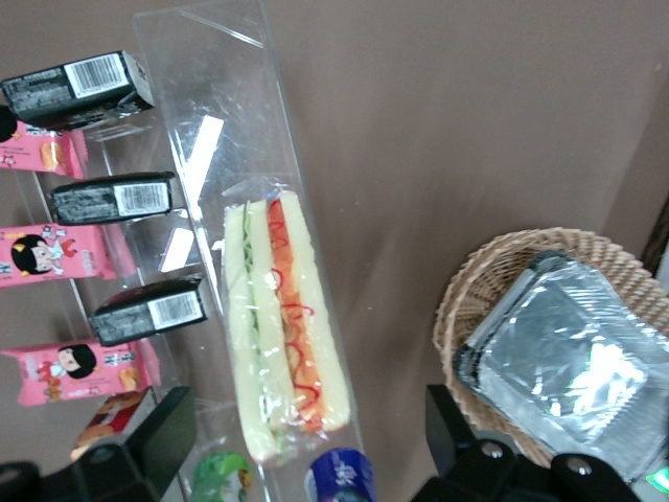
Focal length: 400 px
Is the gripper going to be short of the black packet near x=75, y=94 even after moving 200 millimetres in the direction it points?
nope
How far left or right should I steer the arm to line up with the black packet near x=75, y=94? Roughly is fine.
151 millimetres to the left
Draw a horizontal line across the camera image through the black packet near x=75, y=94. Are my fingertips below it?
yep
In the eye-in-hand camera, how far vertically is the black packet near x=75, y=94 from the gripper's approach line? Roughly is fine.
137 millimetres up
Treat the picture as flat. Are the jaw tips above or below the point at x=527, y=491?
above
